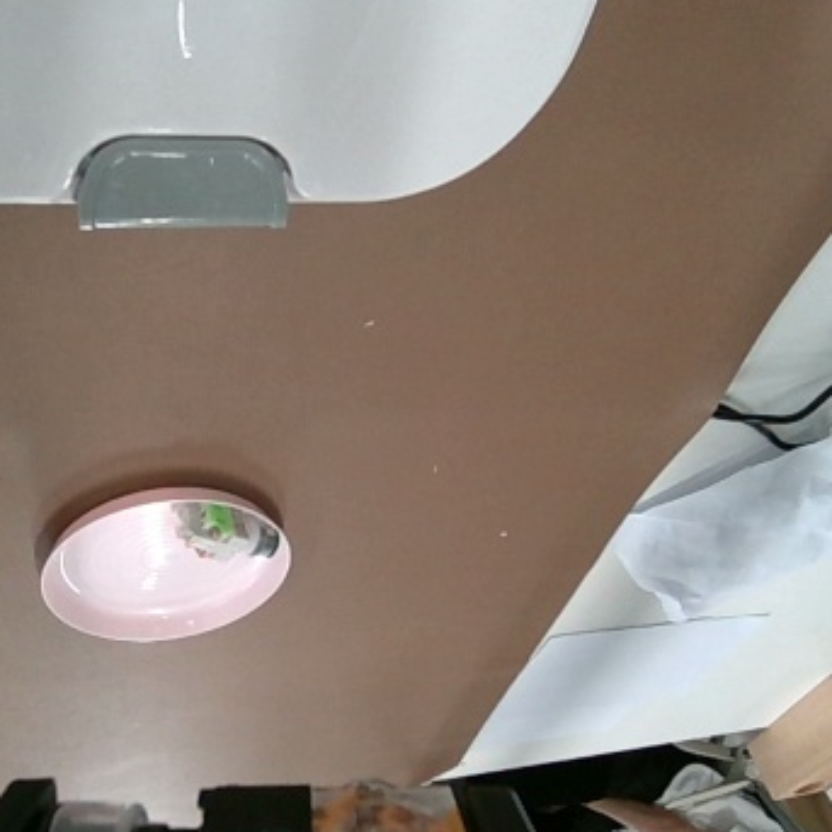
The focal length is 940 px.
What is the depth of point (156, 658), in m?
0.824
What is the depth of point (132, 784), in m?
1.043
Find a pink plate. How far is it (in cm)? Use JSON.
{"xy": [163, 563], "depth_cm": 69.7}
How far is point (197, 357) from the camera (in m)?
0.548
